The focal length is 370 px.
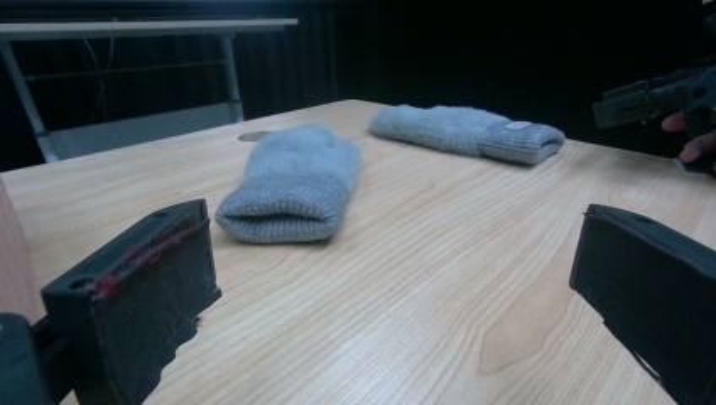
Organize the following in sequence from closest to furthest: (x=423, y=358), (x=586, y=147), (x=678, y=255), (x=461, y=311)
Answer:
(x=678, y=255)
(x=423, y=358)
(x=461, y=311)
(x=586, y=147)

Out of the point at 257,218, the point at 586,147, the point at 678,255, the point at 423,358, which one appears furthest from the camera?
the point at 586,147

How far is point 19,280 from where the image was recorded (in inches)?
6.59

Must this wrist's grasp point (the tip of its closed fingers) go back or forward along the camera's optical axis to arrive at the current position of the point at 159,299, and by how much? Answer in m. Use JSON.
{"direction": "back", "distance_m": 0.044}

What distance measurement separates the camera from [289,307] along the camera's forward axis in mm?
192

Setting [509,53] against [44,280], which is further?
[509,53]

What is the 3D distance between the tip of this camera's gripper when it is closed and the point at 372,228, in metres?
0.15

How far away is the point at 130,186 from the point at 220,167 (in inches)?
3.26

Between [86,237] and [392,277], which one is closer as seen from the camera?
[392,277]

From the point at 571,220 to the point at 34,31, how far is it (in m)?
1.19

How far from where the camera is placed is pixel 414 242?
0.25 meters

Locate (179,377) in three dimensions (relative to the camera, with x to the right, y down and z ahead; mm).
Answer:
(-76, 74, 154)

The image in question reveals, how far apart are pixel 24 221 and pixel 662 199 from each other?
506mm

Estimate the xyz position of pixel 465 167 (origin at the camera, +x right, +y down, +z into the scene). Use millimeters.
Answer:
(107, -35, 366)

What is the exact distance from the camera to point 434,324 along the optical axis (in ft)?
0.58

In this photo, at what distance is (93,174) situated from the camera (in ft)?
1.23

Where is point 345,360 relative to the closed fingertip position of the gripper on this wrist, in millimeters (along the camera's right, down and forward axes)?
(-15, 62, 48)

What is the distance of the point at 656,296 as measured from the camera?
67mm

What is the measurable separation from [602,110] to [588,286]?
1.038ft

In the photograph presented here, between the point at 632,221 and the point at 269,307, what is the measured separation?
0.16 meters

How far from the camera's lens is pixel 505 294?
0.20 m

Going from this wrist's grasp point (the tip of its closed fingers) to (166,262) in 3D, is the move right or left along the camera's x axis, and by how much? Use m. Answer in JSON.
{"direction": "left", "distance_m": 0.047}

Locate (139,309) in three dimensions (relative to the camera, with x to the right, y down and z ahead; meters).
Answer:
(-0.038, 0.019, 0.064)

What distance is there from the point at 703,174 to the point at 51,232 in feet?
1.82

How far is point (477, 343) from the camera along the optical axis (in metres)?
0.17

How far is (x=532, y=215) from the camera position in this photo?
10.85 inches

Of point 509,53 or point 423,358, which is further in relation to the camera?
point 509,53
